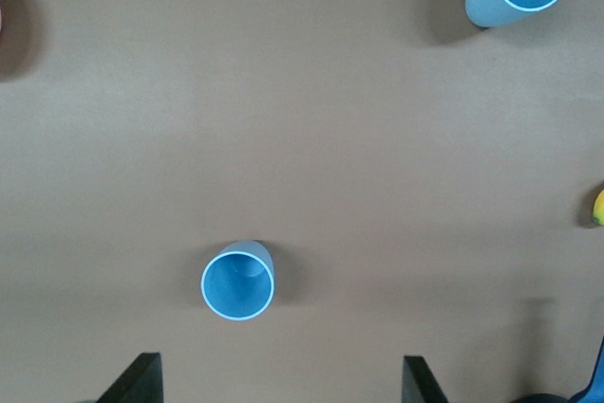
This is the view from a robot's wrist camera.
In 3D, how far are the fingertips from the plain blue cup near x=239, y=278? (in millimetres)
377 mm.

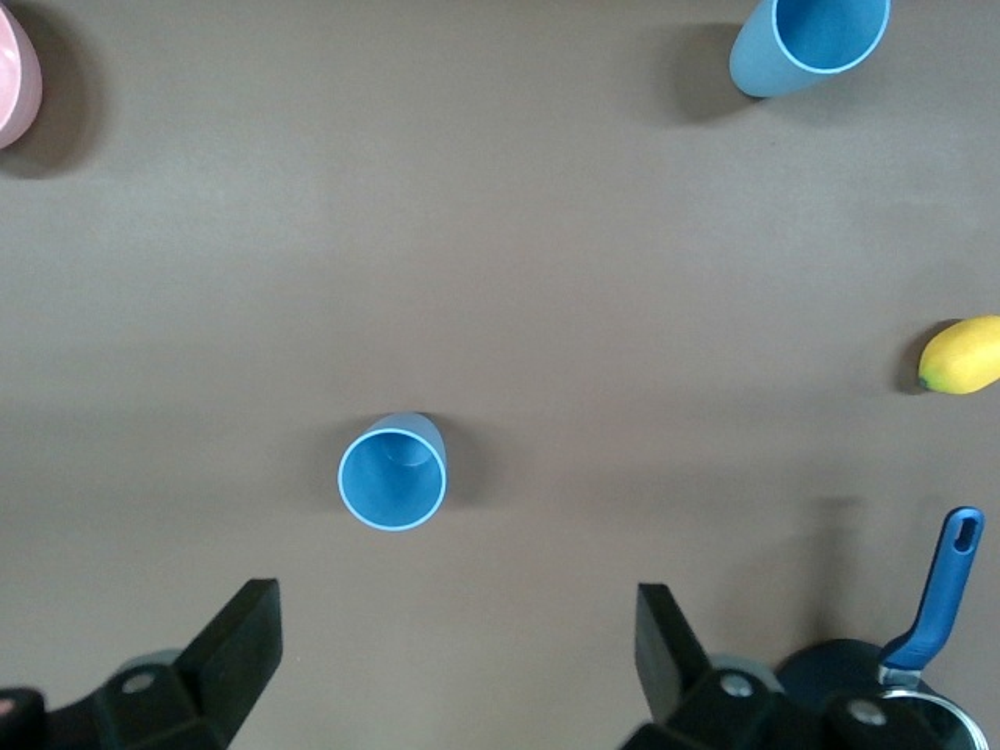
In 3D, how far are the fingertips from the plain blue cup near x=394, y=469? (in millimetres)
376 mm.

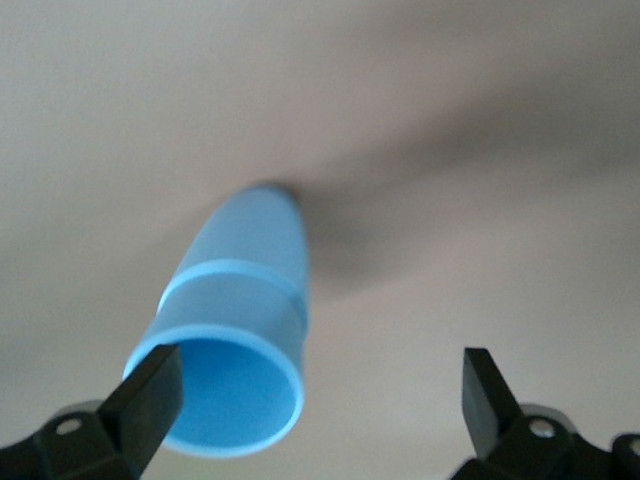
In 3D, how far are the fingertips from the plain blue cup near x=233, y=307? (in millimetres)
53 mm.

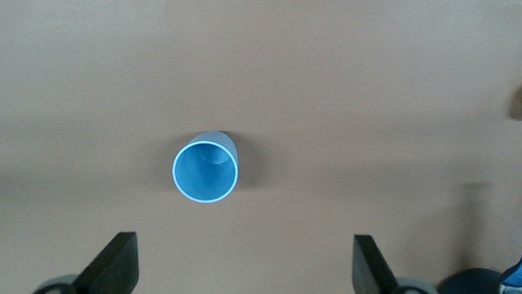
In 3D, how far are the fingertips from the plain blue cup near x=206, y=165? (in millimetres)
376 mm.

